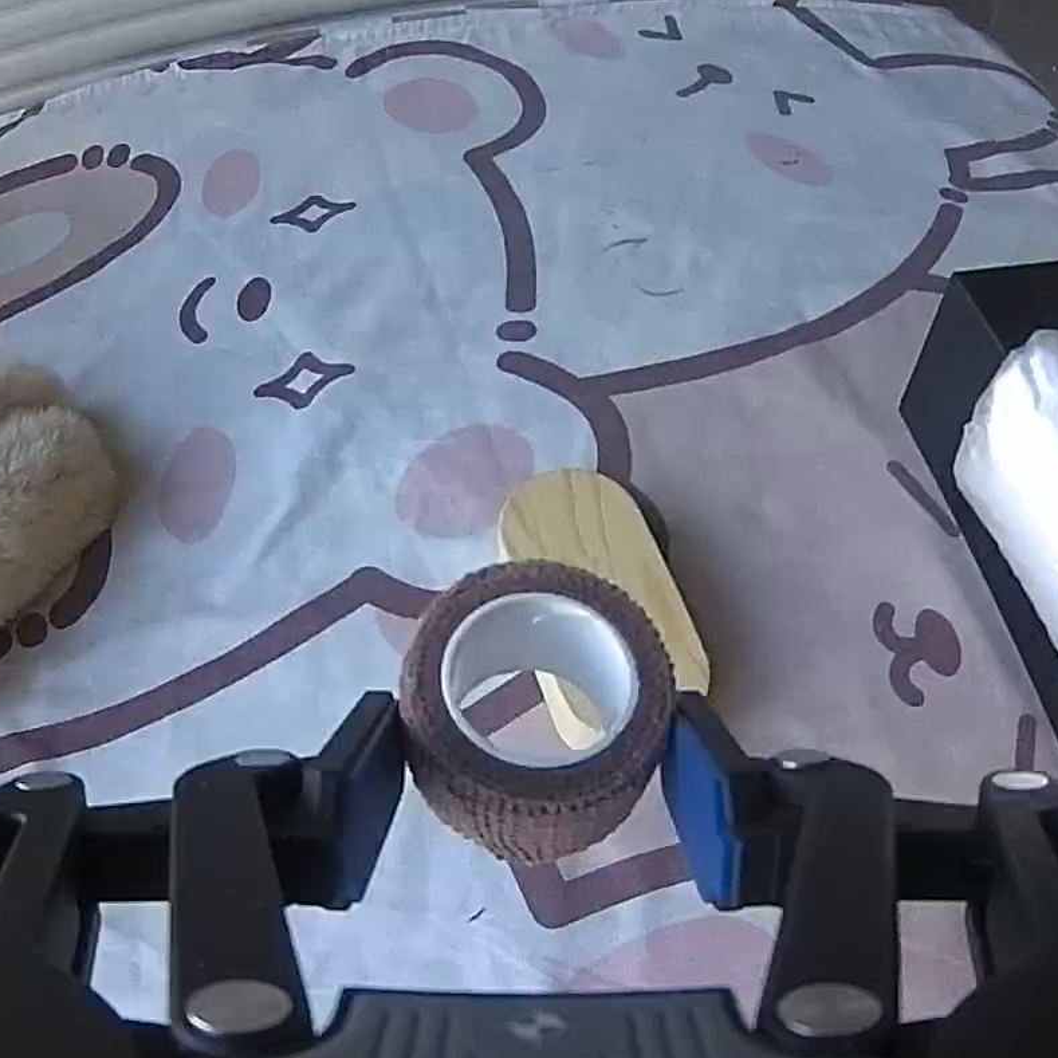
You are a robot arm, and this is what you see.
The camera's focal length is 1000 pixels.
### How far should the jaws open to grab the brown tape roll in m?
0.040 meters

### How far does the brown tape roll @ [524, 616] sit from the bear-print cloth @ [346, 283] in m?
0.277 meters

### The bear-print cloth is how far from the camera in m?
0.399 meters

